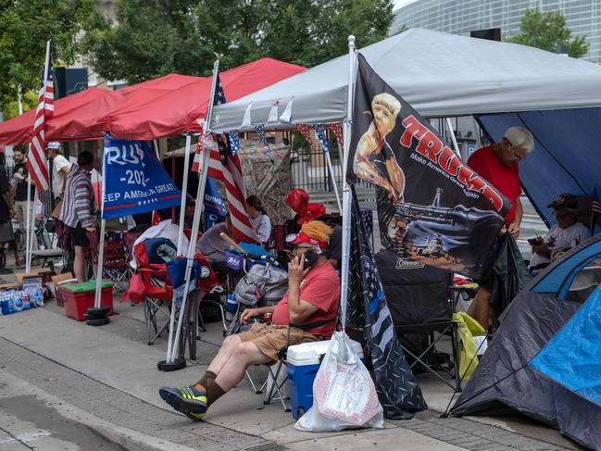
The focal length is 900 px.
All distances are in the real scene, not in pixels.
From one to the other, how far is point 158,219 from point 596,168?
5.57 meters

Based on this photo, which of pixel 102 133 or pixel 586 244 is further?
pixel 102 133

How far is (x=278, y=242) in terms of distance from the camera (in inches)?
442

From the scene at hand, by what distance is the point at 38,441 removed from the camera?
688 cm

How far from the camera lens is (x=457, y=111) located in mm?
6785

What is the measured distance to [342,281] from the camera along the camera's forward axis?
638 centimetres

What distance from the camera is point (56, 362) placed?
31.1ft

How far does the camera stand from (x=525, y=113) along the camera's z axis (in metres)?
9.77

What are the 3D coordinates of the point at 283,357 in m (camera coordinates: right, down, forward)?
(-0.13, 1.00, 6.86)

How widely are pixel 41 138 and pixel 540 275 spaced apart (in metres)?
7.94

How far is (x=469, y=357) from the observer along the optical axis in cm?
698

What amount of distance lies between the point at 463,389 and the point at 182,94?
572 cm

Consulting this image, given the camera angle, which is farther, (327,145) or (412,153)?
(327,145)

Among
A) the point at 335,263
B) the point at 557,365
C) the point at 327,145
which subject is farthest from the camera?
the point at 327,145

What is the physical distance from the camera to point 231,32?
928 inches

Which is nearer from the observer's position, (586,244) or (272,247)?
(586,244)

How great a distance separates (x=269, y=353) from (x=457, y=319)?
1.46m

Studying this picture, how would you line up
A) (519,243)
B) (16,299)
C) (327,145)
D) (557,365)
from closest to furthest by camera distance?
(557,365) < (327,145) < (16,299) < (519,243)

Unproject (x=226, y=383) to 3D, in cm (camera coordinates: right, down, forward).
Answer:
(-55, 118, 672)

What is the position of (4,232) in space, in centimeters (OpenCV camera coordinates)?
(-516, 13, 1568)

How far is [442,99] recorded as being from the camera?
6.79 metres

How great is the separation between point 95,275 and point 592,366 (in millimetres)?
8366

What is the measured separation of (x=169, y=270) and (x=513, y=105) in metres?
3.39
